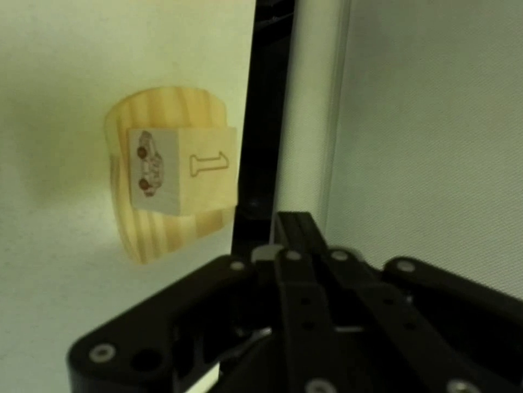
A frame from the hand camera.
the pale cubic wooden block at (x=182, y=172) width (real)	4.2cm
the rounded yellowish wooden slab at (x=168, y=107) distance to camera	16.9cm
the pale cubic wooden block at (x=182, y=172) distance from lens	13.9cm
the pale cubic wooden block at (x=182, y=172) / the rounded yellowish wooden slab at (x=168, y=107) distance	4.4cm
